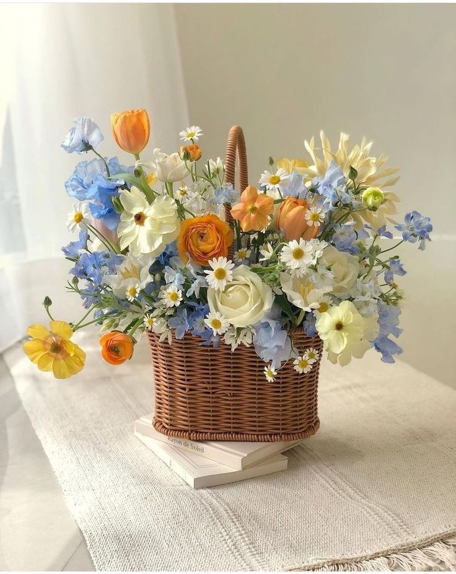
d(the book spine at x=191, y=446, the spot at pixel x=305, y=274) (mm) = 265
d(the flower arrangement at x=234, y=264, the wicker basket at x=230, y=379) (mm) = 148
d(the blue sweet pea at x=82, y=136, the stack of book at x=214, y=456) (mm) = 394
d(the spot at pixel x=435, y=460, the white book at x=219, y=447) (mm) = 258
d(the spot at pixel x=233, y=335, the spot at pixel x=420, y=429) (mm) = 320
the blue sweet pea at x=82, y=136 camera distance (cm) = 112.5
